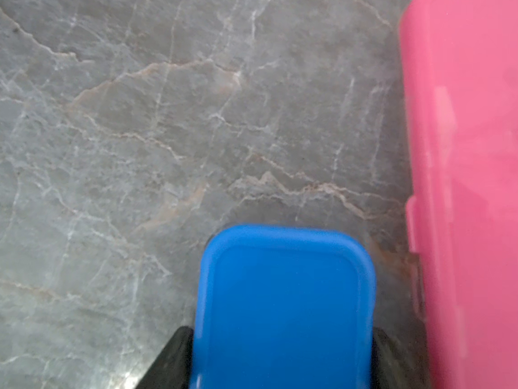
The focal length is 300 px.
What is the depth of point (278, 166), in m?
0.10
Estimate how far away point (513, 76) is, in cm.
8.5
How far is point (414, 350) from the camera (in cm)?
9.4
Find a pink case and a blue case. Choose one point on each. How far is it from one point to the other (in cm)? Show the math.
Pink case: at (507, 205), depth ≈ 8.1 cm
Blue case: at (287, 285), depth ≈ 7.9 cm
Offset in the image plane ≈ 6.2 cm
Depth offset = 8.1 − 7.9 = 0.2 cm
Total distance = √(offset in the image plane² + depth offset²) = √(6.2² + 0.2²) = 6.2 cm
